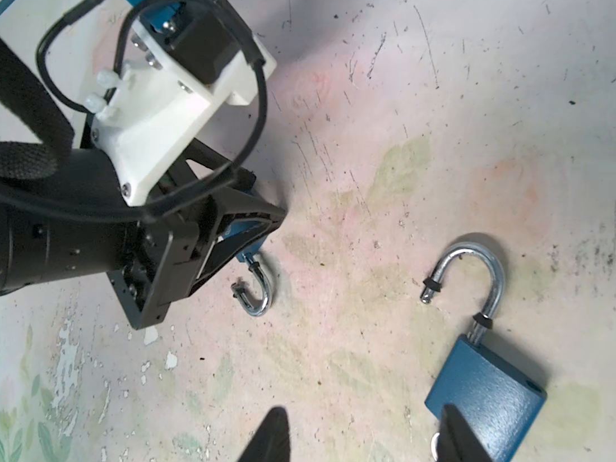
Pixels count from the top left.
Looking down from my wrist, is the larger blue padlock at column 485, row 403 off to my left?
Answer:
No
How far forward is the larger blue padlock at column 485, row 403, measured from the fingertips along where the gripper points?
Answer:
About 5.9 cm
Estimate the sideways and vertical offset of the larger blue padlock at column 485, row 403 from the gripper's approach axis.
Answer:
6.2 cm to the right, then 6.9 cm down
